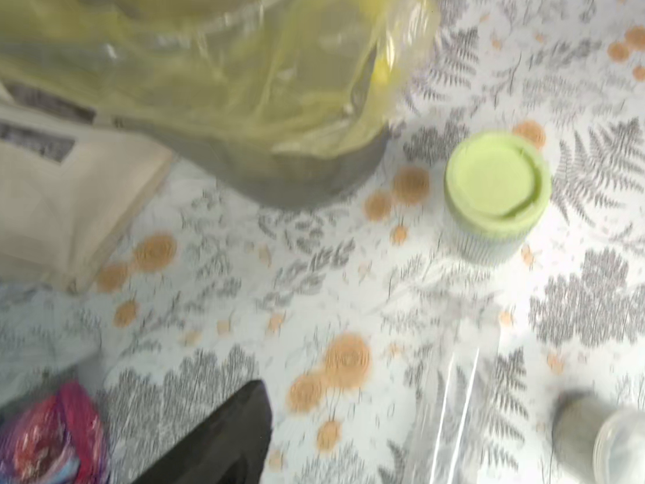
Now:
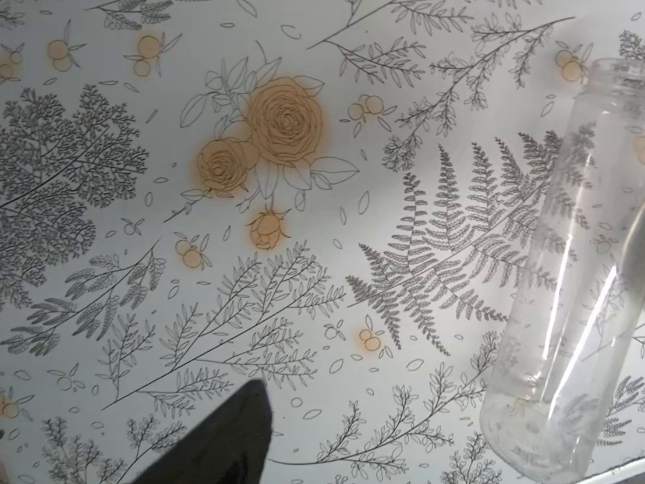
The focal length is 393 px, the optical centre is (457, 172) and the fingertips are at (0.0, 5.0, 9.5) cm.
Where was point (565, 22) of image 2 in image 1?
[500, 294]
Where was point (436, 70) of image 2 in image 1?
[433, 323]
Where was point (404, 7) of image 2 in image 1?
[416, 291]
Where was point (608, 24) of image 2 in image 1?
[521, 293]
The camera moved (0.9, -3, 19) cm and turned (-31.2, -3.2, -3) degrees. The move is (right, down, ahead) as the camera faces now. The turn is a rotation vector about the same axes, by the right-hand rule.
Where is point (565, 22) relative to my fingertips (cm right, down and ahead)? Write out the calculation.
In image 1: (500, 294)
Lens distortion: small, but non-square pixels can throw off triangulation
Estimated depth ≈ 20.3 cm
Right of the camera ≈ 5.6 cm
Down from the camera ≈ -7.3 cm
Offset = (right, down, depth) - fingertips = (5.6, -7.3, 20.3) - (0.0, 5.0, 9.5) = (5.6, -12.3, 10.8) cm
Between the fingers? no
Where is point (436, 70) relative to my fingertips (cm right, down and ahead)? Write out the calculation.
In image 1: (433, 323)
Lens distortion: small, but non-square pixels can throw off triangulation
Estimated depth ≈ 20.6 cm
Right of the camera ≈ -1.1 cm
Down from the camera ≈ -5.0 cm
Offset = (right, down, depth) - fingertips = (-1.1, -5.0, 20.6) - (0.0, 5.0, 9.5) = (-1.1, -10.0, 11.1) cm
Between the fingers? no
